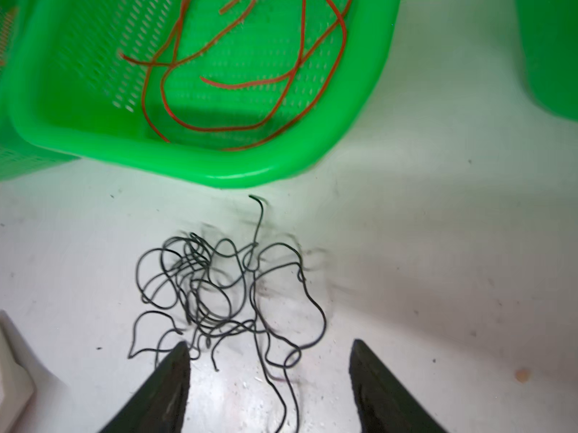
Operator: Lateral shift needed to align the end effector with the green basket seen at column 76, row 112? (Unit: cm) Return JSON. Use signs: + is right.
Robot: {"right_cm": -17}
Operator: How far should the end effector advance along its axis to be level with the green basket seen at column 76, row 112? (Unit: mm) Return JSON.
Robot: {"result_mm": 165}
